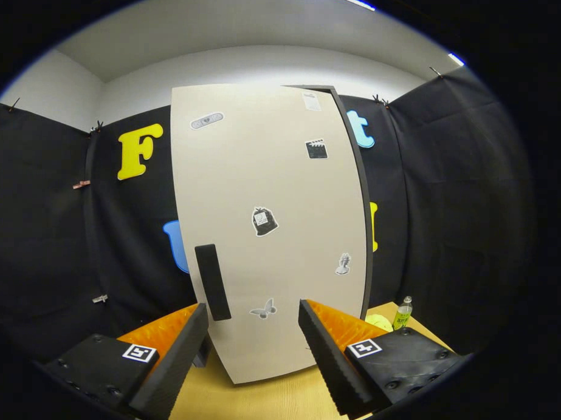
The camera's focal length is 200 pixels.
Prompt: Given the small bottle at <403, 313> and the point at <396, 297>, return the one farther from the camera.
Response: The point at <396, 297> is further.

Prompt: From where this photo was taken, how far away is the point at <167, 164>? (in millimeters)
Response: Its depth is about 758 millimeters.

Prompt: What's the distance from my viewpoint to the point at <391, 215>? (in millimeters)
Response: Depth: 1032 millimeters.

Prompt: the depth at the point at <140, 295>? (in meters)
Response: Depth: 0.695 meters.

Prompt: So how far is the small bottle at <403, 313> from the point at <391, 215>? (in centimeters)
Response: Straight line: 65.5 centimeters.

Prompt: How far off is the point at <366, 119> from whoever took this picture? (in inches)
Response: Roughly 39.7 inches.

